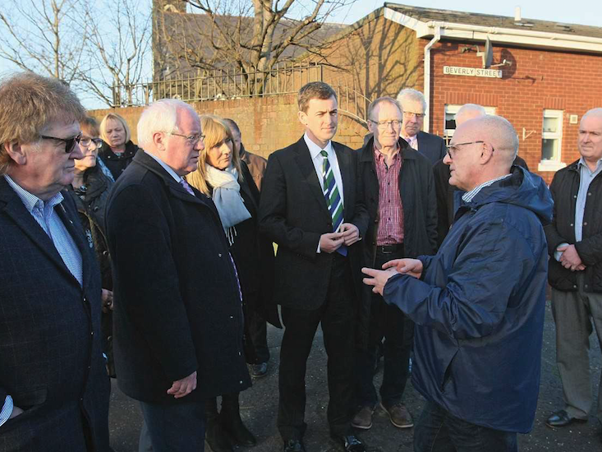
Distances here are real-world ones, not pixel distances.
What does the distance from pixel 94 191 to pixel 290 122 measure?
24.8 ft

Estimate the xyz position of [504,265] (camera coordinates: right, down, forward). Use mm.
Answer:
(809, 155, 1908)

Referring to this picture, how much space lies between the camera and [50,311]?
63.1 inches

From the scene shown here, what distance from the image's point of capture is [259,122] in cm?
1084

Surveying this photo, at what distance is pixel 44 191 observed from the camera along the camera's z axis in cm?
171

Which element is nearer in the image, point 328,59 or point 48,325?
point 48,325

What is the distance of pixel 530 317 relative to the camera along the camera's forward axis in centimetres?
204

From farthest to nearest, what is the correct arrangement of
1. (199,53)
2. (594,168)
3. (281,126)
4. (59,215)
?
(199,53) → (281,126) → (594,168) → (59,215)

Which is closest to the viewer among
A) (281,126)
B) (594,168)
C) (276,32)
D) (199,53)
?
(594,168)

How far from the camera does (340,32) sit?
47.7ft

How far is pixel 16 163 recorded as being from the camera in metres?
1.64

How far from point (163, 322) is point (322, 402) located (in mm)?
2234

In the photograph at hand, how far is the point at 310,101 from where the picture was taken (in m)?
3.24

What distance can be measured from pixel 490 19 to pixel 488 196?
13.1 metres

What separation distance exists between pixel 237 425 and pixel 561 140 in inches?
487

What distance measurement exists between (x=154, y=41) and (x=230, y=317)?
52.5ft

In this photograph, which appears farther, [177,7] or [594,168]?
[177,7]

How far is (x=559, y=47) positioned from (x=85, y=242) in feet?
43.1

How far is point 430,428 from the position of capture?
228 centimetres

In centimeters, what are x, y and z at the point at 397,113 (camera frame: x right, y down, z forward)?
(72, -83, 358)

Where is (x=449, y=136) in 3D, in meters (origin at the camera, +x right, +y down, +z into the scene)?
(3.37, -2.02, 10.90)

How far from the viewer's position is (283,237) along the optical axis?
309 cm

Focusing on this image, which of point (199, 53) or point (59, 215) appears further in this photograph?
point (199, 53)
